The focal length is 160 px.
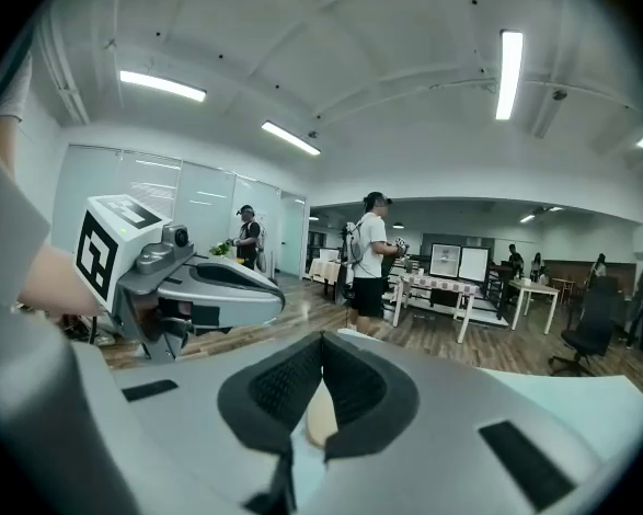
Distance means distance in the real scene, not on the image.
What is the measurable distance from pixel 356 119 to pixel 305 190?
219.1 centimetres

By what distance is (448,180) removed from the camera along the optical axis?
2.350 m

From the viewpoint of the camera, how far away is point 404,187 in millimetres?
2892

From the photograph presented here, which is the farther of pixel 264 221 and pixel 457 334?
pixel 264 221

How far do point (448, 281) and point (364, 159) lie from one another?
307.4cm

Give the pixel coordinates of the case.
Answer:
(317, 418)

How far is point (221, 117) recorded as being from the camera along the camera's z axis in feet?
7.770

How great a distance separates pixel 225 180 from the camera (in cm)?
278.3

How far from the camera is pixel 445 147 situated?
7.477 ft

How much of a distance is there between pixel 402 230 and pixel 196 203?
6.472m

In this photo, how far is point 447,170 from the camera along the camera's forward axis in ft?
7.665

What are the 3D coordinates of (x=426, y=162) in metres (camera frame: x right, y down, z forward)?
(1.994, -1.787, 2.556)

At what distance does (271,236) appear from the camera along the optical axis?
381.7 centimetres

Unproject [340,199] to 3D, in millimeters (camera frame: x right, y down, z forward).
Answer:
(455, -1406, 3894)

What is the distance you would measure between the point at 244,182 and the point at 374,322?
3537 mm

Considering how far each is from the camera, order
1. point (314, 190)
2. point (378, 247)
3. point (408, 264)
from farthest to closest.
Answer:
point (314, 190) > point (408, 264) > point (378, 247)

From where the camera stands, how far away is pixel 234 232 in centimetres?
313.5

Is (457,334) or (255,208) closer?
(457,334)
